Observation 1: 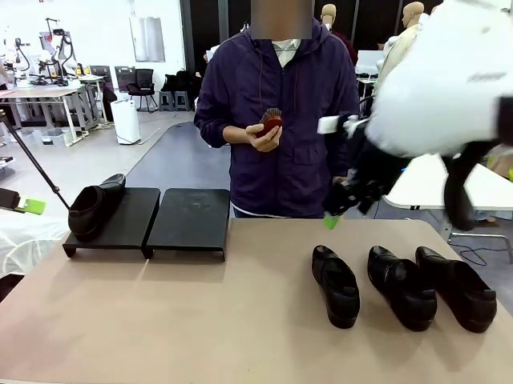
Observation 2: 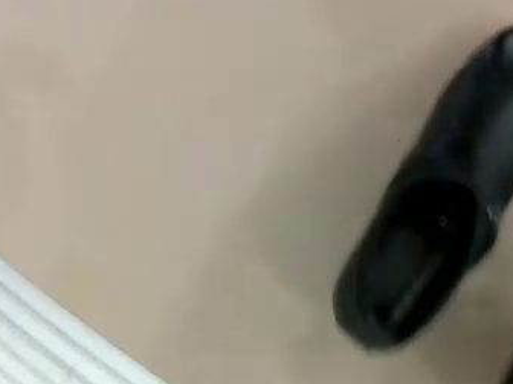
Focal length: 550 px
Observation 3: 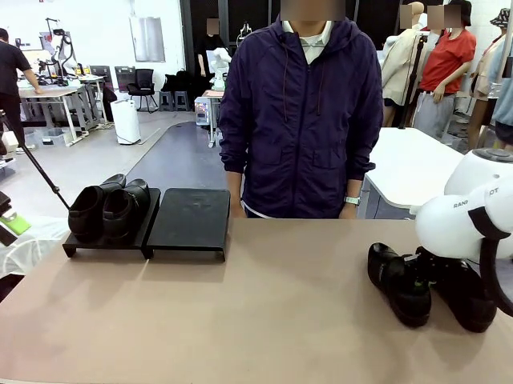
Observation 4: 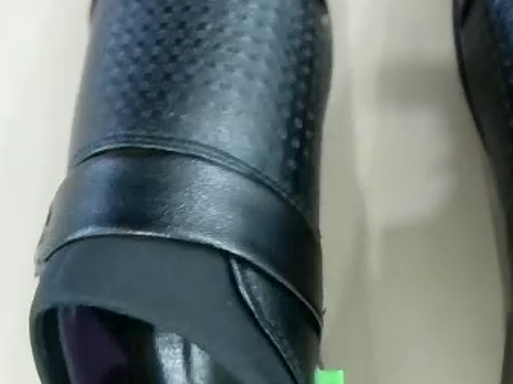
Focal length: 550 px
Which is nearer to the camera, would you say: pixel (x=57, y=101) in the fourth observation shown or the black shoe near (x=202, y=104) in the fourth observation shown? the black shoe near (x=202, y=104) in the fourth observation shown
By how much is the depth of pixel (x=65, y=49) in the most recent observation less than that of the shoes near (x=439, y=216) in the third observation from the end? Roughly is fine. 15cm
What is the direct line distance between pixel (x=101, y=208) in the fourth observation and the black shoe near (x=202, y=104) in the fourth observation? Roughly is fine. 3cm
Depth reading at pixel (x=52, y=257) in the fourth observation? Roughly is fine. 12cm
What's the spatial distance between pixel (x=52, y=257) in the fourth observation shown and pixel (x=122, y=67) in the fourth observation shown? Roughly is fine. 5cm
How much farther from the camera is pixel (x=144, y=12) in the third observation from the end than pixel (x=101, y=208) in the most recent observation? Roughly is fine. 34cm
